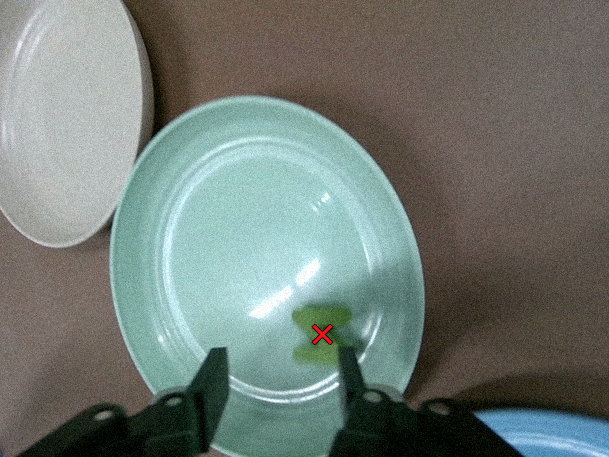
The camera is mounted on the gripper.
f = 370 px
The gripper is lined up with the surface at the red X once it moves 1.9 cm right and 0.1 cm up.
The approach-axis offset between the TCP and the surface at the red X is 3.2 cm.
